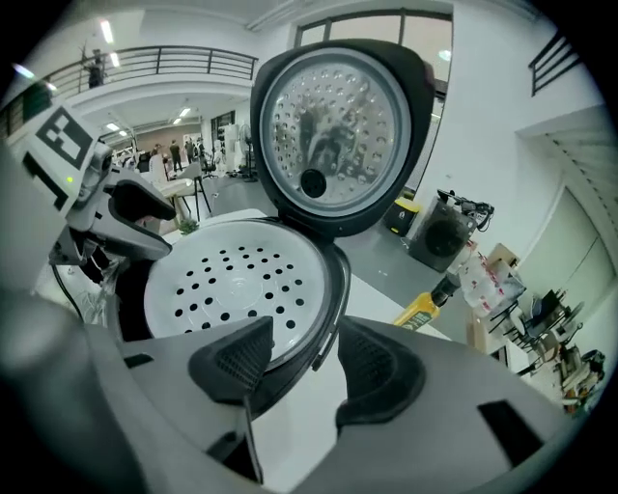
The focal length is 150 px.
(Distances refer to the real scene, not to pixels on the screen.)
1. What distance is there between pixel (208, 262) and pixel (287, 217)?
158 mm or so.
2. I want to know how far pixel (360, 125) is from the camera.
136 mm, roughly.
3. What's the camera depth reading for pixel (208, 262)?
Roughly 175 mm from the viewpoint.
